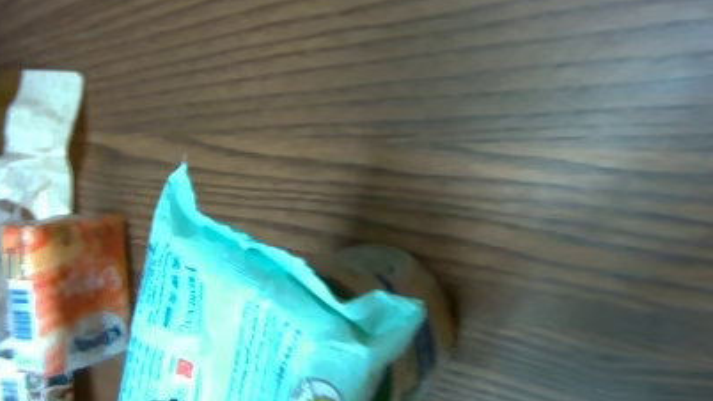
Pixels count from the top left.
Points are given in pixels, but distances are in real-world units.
Between the spot at pixel (580, 57) and the spot at pixel (477, 183), how far is it?
Answer: Straight line: 6 centimeters.
Between the spot at pixel (417, 73) and the spot at pixel (119, 293), how far is it?
Answer: Straight line: 20 centimeters.
Between the spot at pixel (437, 359) and the spot at pixel (309, 298), how far is it?
Answer: Straight line: 9 centimeters.
